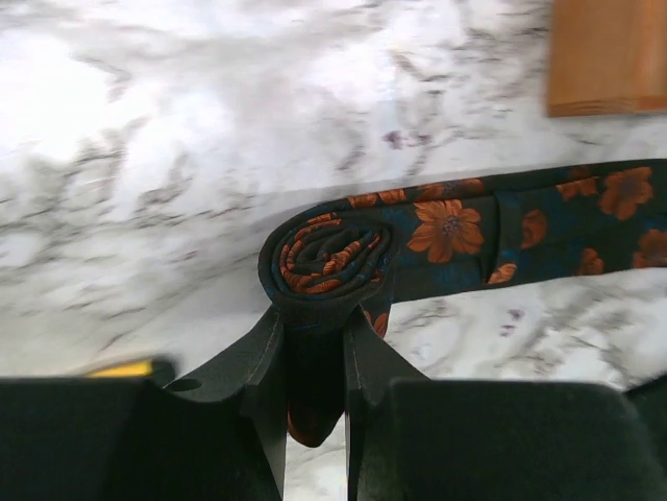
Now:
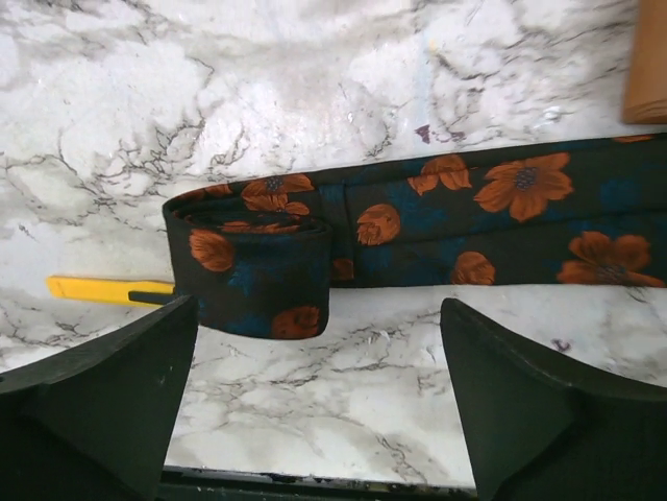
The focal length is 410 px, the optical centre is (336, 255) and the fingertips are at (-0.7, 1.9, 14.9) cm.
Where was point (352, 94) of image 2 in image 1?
[316, 101]
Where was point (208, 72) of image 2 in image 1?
[116, 79]
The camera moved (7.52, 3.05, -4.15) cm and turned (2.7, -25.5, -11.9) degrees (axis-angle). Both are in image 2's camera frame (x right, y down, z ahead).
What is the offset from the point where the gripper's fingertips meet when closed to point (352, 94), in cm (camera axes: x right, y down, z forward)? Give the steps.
In image 1: (316, 101)
Lens distortion: small
With the camera's turn undone = (316, 101) rotated by (-2.7, 25.5, 11.9) degrees = (540, 128)
Shift in x = 540 - 352 = 188 px
Pixels from centre = 540 - 336 = 204 px
Depth = (focal length · move right - pixels from centre · move ahead) / shift = (410 · 7.52 - 204 · (-4.15)) / 188 = (3083.2 - (-846.6)) / 188 = 3929.8 / 188 = 20.9 cm
Right of the camera = (x - centre x) · depth / focal length = (352 - 336) · 20.9 / 410 = 0.8 cm
Down from the camera = (y - centre y) · depth / focal length = (94 - 255) · 20.9 / 410 = -8.2 cm
From the fingertips = (right, down, depth) - fingertips = (0.8, -8.2, 20.9) - (-0.7, 1.9, 14.9) = (1.5, -10.1, 6.0) cm
Between the fingers? no
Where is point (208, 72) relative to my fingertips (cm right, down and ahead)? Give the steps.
In image 1: (116, 79)
Lens distortion: small
With the camera's turn undone = (116, 79) rotated by (-2.7, 25.5, 11.9) degrees = (350, 99)
Shift in x = 350 - 208 = 142 px
Pixels from centre = 350 - 336 = 14 px
Depth = (focal length · move right - pixels from centre · move ahead) / shift = (410 · 7.52 - 14 · (-4.15)) / 142 = (3083.2 - (-58.1)) / 142 = 3141.3 / 142 = 22.1 cm
Right of the camera ≈ -7.0 cm
Down from the camera ≈ -10.0 cm
From the fingertips = (right, down, depth) - fingertips = (-7.0, -10.0, 22.1) - (-0.7, 1.9, 14.9) = (-6.3, -11.9, 7.2) cm
Between the fingers? no
